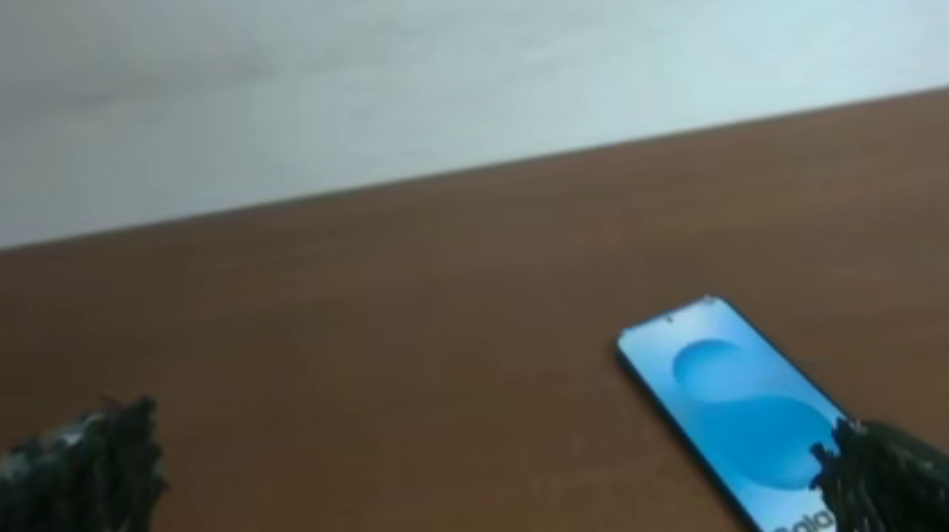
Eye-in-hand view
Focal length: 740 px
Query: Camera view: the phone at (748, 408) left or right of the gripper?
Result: right
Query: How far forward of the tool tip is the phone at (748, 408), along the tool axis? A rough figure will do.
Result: 22 cm
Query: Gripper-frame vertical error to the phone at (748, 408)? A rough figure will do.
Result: down 19 cm
